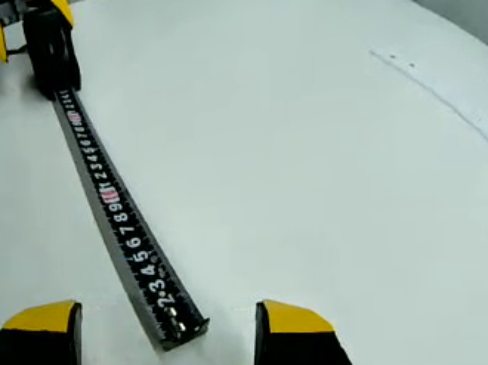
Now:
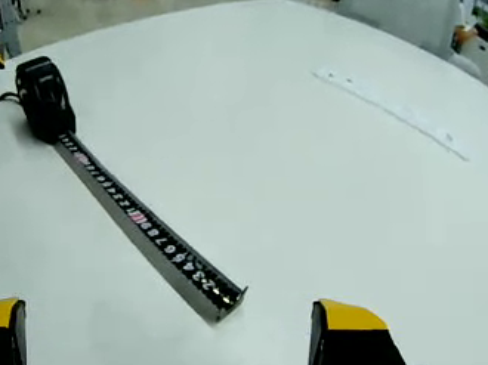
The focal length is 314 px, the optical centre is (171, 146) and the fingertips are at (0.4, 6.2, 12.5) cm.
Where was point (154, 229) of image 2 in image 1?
[123, 213]
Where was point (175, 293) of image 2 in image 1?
[127, 301]
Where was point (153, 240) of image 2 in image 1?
[116, 227]
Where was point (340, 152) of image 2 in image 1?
[387, 149]
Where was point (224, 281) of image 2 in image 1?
[186, 301]
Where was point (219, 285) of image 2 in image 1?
[179, 305]
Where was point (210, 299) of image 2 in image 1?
[160, 320]
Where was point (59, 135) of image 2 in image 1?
[60, 90]
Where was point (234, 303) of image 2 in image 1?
[191, 333]
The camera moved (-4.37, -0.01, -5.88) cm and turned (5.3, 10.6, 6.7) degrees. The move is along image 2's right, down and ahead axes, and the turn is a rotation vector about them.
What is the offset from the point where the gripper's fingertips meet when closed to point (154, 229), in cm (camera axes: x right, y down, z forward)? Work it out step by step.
Same point in image 1: (123, 213)
Lens distortion: small
With the camera's turn undone = (123, 213) rotated by (-5.3, -10.6, -6.7) degrees = (70, 257)
Disparity in x = 70 - 154 = -84 px
Pixels from centre = 70 - 171 = -101 px
Depth = (focal length * move right - pixels from centre * move ahead) / disparity = (314 * (-4.37) - (-101) * (-5.88)) / (-84) = (-1372.18 - 593.88) / (-84) = -1966.06 / (-84) = 23.4 cm
Right of the camera ~ -1.3 cm
Down from the camera ~ 6.4 cm
From the fingertips = (right, down, depth) - fingertips = (-1.3, 6.4, 23.4) - (0.4, 6.2, 12.5) = (-1.7, 0.2, 10.9) cm
Between the fingers? no
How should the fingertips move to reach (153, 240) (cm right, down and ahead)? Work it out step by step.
Same point in image 1: (116, 227)
Lens distortion: small
With the camera's turn undone = (116, 227) rotated by (-5.3, -10.6, -6.7) degrees = (63, 274)
Disparity in x = 63 - 153 = -90 px
Pixels from centre = 63 - 171 = -108 px
Depth = (focal length * move right - pixels from centre * move ahead) / disparity = (314 * (-4.37) - (-108) * (-5.88)) / (-90) = (-1372.18 - 635.04) / (-90) = -2007.22 / (-90) = 22.3 cm
Right of the camera ~ -1.3 cm
Down from the camera ~ 6.9 cm
From the fingertips = (right, down, depth) - fingertips = (-1.3, 6.9, 22.3) - (0.4, 6.2, 12.5) = (-1.7, 0.7, 9.8) cm
Between the fingers? no
